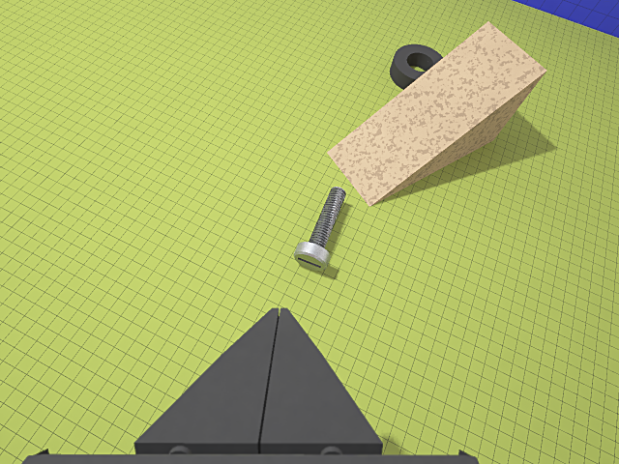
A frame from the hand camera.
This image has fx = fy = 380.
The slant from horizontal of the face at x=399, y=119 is 28 degrees.
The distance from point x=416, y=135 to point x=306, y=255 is 6.5 inches.
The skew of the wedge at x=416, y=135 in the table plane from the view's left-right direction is 32 degrees.
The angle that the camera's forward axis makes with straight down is 27 degrees.
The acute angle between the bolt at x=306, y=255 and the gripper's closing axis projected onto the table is 69 degrees.
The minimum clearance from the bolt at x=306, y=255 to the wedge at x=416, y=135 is 0.9 inches.
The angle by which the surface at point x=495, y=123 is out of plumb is 0 degrees.
